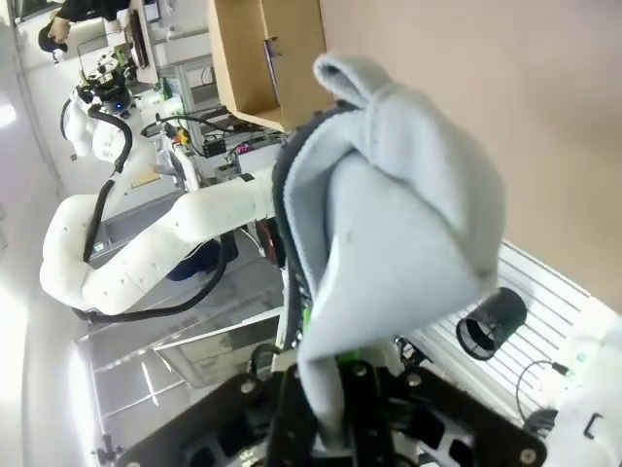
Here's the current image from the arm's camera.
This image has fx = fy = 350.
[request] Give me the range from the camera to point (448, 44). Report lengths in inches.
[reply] 11.0 in
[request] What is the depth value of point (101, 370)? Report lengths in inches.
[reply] 117.4 in
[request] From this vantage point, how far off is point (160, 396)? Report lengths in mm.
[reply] 2863 mm
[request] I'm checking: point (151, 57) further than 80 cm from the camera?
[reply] yes
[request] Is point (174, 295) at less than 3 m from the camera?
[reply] no
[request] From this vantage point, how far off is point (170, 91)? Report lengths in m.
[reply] 2.062 m
